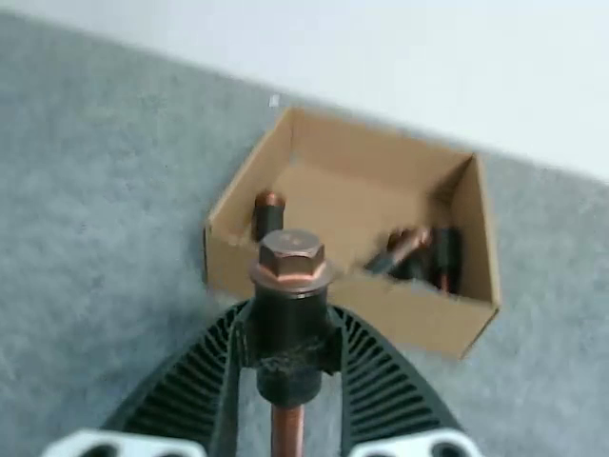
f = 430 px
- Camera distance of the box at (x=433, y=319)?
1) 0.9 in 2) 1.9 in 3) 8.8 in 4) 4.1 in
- 3
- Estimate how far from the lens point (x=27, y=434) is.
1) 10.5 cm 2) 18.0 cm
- 2
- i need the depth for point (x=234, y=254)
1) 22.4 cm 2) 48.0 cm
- 1
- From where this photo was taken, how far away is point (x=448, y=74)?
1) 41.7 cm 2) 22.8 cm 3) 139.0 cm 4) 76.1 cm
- 1
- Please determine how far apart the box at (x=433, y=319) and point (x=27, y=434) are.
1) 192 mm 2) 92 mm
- 1
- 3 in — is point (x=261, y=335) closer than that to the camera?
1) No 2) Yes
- 1
